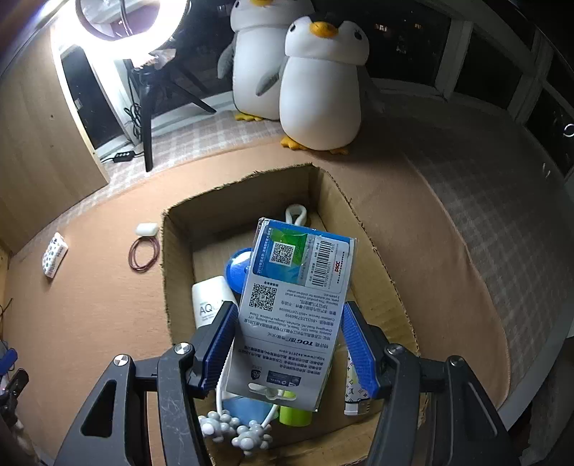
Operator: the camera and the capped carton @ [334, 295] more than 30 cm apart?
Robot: Not visible
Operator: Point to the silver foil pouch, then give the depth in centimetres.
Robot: Not in the image
